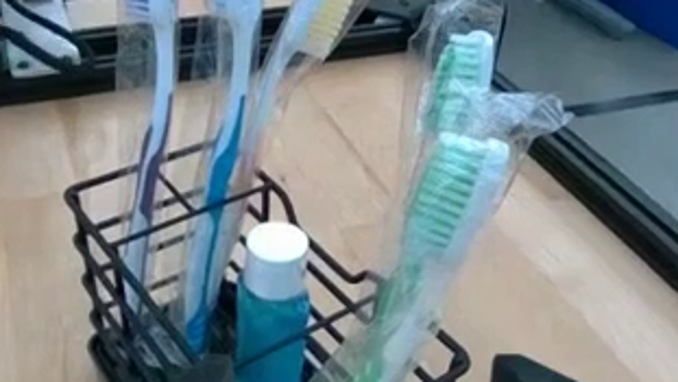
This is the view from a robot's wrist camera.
1. Could you estimate how far the point at (x=142, y=166) is from the camera?
Options: 0.264 metres | 0.526 metres
0.264 metres
2. Give me the depth of the point at (x=480, y=210).
Options: 0.073 metres | 0.153 metres
0.153 metres
3. Checking: how far is the point at (x=90, y=304) from my camera right now?
Options: 0.701 metres | 0.355 metres
0.355 metres
4. I'm trying to figure out how much farther back the point at (x=14, y=217) is than the point at (x=585, y=369). Any idea?
Options: 0.058 metres | 0.040 metres
0.058 metres
5. Tell me how far into the scene the point at (x=421, y=9) sits, measured from the camera.
Options: 0.444 metres | 0.905 metres | 1.292 metres | 0.634 metres
0.634 metres
6. Measure how far the point at (x=90, y=304) and the point at (x=480, y=210) are from each other.
Options: 0.121 metres | 0.263 metres | 0.056 metres
0.263 metres
